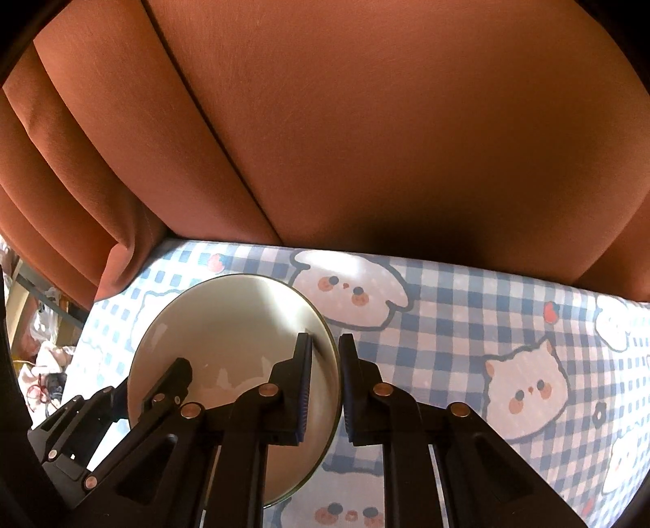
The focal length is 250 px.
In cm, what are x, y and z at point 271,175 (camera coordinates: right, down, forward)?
(-3.6, -7.2, 16.3)

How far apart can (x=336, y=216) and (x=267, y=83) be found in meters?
0.117

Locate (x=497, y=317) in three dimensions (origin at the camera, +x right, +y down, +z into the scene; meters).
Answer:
(0.151, 0.034, 0.177)

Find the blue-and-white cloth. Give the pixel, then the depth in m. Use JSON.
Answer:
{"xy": [487, 325], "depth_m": 0.176}

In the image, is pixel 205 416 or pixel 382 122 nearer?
pixel 205 416

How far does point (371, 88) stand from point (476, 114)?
0.057 meters

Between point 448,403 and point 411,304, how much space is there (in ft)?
0.283

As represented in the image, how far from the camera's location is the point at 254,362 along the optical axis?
15.0cm

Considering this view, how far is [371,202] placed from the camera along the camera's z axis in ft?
0.568

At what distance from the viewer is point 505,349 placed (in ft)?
0.531

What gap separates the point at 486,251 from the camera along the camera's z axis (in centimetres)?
18.7

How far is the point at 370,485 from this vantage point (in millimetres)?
127

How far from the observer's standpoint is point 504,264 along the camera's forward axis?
7.66 inches

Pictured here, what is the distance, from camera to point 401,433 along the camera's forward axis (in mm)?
57

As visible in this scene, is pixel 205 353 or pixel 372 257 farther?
pixel 372 257

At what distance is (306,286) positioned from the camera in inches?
8.49

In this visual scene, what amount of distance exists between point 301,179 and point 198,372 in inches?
5.83

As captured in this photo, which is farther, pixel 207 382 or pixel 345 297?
pixel 345 297
